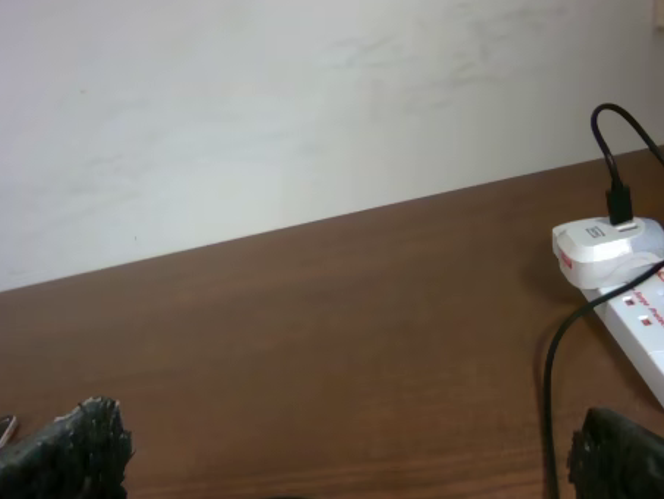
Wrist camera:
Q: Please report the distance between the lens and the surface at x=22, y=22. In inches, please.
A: 21.6 inches
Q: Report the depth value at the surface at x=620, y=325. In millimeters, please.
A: 306 millimeters
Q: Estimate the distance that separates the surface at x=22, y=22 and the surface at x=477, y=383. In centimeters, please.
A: 60.9 centimeters
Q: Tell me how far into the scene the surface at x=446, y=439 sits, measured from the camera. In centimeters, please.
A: 29.2 centimeters
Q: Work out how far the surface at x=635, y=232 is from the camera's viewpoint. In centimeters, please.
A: 32.7 centimeters
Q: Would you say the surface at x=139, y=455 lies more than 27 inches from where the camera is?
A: Nope
